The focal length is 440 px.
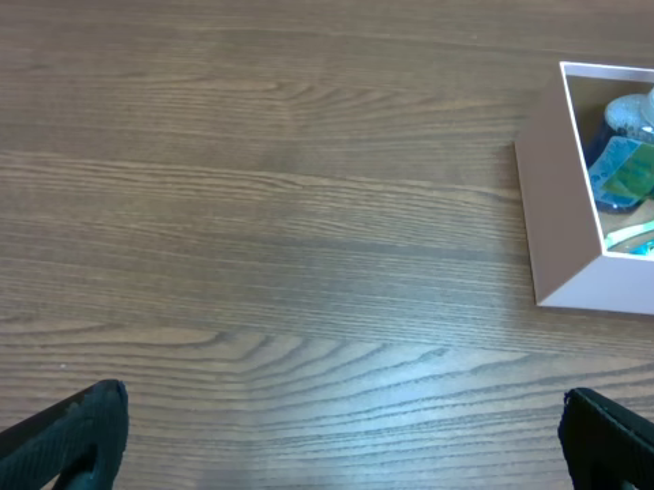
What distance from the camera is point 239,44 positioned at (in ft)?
1.701

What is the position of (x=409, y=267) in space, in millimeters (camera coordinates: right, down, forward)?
(73, 20, 388)

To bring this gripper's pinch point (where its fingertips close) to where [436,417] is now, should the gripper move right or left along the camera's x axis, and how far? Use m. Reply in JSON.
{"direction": "right", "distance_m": 0.080}

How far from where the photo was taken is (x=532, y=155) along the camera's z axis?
40.4cm

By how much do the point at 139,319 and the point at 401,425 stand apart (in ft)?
0.731

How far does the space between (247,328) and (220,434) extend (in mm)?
81

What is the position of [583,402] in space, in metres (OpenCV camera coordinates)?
(0.051, 0.031, 0.085)

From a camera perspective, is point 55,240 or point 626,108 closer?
point 626,108

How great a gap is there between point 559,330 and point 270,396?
24.3cm

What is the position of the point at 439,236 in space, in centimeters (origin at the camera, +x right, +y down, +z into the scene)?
(10.4, -0.8, 40.3)

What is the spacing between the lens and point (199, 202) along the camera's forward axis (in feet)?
1.367

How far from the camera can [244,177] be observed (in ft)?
1.411

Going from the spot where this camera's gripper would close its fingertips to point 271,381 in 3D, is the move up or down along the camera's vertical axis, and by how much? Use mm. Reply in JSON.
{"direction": "down", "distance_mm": 71}

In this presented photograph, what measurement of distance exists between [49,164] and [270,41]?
0.271 metres

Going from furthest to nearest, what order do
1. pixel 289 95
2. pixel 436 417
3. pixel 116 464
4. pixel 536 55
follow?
pixel 536 55, pixel 289 95, pixel 436 417, pixel 116 464

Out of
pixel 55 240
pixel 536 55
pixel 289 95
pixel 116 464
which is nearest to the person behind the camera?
pixel 116 464

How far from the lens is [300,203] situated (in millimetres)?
418

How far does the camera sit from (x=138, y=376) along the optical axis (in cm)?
34.3

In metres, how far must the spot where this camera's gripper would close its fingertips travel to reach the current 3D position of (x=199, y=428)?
0.270

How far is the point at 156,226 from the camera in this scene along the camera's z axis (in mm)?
404

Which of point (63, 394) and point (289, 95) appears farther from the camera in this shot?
point (289, 95)

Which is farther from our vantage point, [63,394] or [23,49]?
[23,49]

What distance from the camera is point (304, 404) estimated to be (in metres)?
0.334

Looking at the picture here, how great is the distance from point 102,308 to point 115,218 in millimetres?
86

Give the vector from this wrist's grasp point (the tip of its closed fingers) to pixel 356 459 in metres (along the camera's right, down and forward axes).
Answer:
(0.018, 0.121, 0.222)

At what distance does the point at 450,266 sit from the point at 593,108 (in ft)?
0.674

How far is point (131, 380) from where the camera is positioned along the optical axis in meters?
0.342
